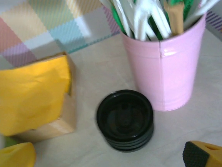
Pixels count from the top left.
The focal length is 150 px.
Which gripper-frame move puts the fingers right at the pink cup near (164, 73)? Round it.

The fingertips will meet the pink cup near (164, 73) after a gripper-frame move of 3 in right, 0 in up and 5 in forward.

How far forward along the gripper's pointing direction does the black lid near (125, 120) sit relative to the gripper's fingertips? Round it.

In the gripper's forward direction, the gap from the tips to the black lid near (125, 120) measures 5 in.

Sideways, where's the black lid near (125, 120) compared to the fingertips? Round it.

I need to move sideways to line up with the black lid near (125, 120), and the move is 1 in right.

